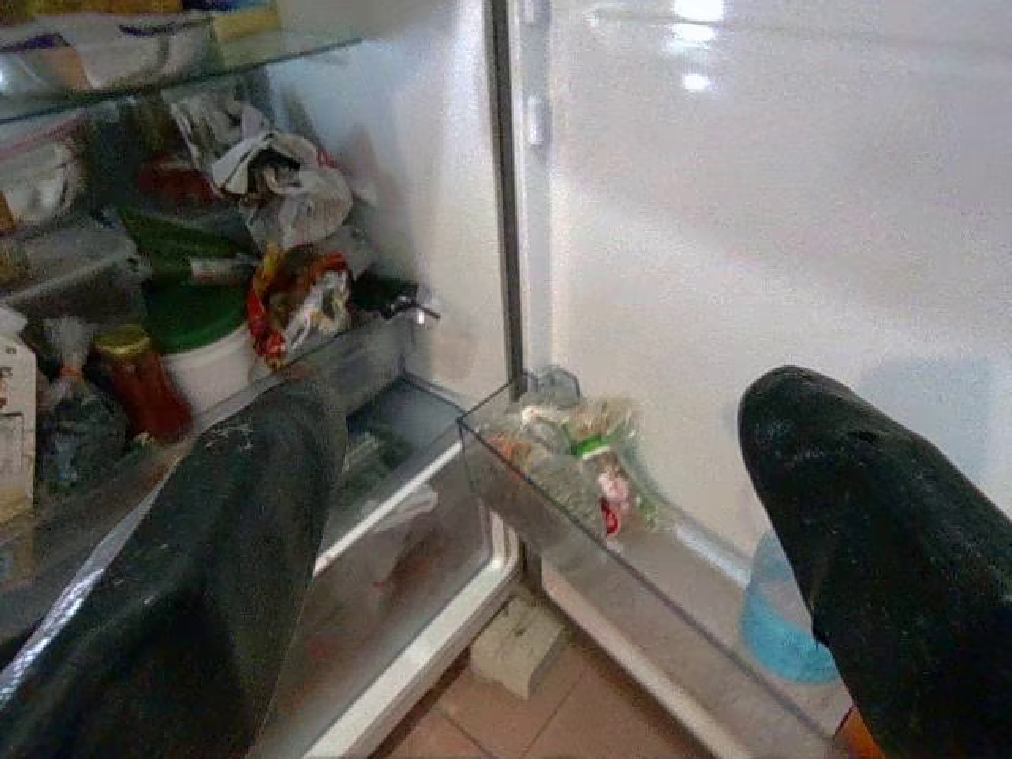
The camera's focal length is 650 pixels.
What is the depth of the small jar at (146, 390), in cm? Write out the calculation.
Actual size: about 10.6 cm
Endpoints: (115, 328), (171, 439)
Size in pixels = sqrt((171 - 115)^2 + (439 - 328)^2) = 124 px
Distance = focal length * actual size / size in pixels = 650 * 10.6 / 124 = 55.6 cm
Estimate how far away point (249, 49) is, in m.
0.532
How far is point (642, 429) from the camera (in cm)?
55.6
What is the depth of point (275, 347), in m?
0.596
